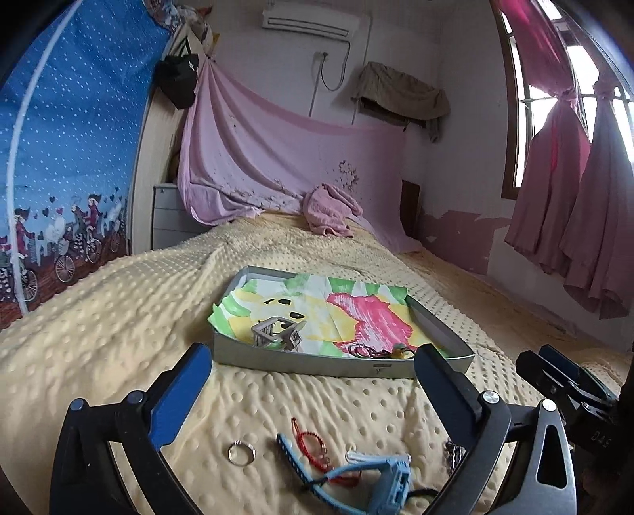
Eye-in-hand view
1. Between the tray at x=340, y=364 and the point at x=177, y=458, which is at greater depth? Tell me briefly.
The tray at x=340, y=364 sits farther back.
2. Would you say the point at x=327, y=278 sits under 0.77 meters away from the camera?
Yes.
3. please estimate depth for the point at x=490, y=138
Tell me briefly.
I'd say 1.05 meters.
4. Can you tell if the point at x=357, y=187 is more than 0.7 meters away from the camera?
Yes.
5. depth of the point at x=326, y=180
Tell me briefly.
1.67 meters from the camera.
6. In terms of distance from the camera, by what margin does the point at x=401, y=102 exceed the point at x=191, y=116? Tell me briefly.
Close to 0.28 meters.
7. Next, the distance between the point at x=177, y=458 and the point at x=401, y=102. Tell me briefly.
It's about 2.20 meters.
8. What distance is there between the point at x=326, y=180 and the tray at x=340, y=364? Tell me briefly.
approx 1.64 meters
